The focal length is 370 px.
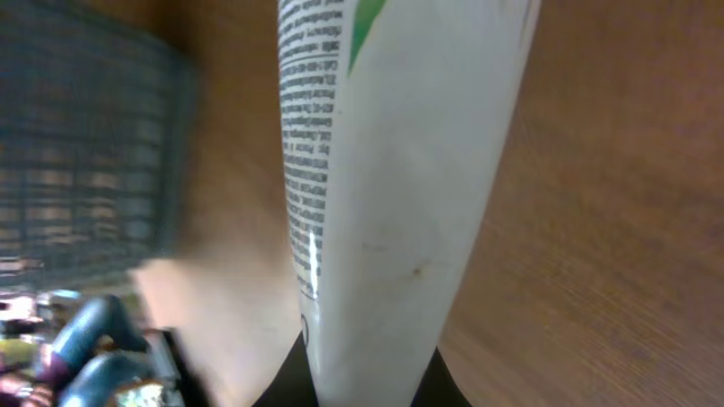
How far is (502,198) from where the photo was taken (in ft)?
0.681

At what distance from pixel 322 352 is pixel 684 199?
0.554ft

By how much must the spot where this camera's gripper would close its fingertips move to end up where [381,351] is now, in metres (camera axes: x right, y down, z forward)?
(0.005, -0.006, -0.023)

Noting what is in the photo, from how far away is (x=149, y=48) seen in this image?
1.545 ft

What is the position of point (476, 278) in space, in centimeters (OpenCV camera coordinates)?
(7.0, 4.6, 21.8)

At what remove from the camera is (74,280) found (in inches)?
19.70

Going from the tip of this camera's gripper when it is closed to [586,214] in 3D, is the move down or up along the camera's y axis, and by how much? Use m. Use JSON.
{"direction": "up", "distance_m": 0.029}

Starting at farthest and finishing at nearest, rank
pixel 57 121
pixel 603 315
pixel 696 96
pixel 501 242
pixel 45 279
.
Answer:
pixel 45 279
pixel 57 121
pixel 501 242
pixel 603 315
pixel 696 96

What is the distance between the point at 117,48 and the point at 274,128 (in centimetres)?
24.3

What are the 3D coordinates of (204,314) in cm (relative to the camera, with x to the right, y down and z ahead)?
(-21.2, 15.5, 50.2)

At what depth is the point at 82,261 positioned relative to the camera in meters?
0.498

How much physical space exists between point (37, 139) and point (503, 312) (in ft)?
1.687

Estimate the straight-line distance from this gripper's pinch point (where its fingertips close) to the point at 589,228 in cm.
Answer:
14.1

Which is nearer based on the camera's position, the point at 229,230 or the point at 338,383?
the point at 338,383

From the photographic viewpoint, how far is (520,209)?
0.200 metres

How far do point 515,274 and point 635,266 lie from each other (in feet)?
0.181

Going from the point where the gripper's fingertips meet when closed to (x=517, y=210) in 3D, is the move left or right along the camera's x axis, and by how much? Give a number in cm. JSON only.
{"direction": "right", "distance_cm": 8.8}

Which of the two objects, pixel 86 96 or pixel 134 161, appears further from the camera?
pixel 134 161

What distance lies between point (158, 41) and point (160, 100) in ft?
0.253

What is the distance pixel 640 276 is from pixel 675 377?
0.139ft

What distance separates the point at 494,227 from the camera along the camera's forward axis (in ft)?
0.692

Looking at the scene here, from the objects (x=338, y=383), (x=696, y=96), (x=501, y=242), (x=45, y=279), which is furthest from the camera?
(x=45, y=279)

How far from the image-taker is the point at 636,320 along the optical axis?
163 millimetres

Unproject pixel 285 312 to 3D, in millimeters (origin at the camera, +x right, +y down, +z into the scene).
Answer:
(-72, 108, 360)

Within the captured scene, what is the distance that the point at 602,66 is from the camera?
173 millimetres

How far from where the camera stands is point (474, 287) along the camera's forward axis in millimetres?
219

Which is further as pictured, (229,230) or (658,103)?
(229,230)
